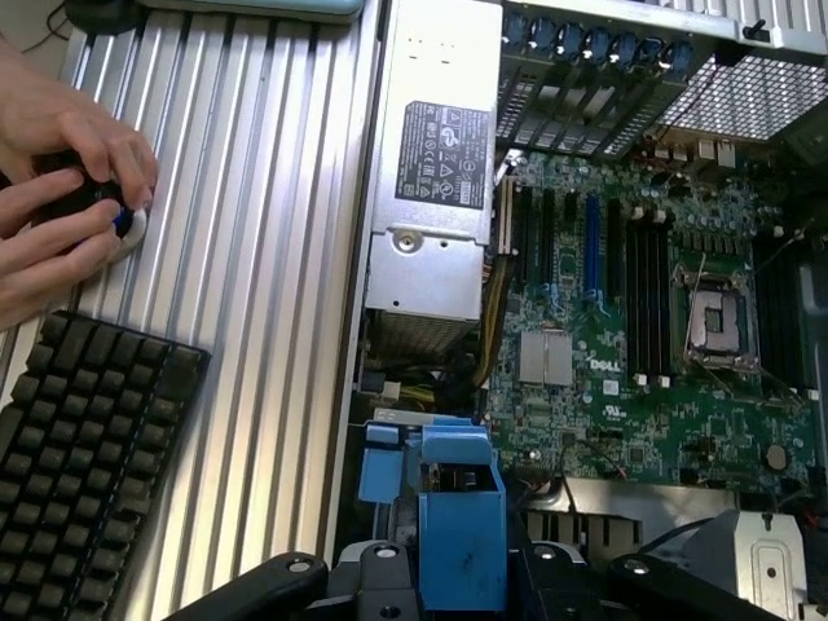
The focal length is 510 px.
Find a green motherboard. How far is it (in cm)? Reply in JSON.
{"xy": [700, 417], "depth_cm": 42.6}
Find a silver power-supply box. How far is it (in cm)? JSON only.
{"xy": [430, 193], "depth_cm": 28.5}
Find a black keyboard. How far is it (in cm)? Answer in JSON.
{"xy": [91, 426], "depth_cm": 36.2}
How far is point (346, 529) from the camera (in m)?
0.267
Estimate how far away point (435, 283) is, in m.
0.275
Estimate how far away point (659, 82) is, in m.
0.372
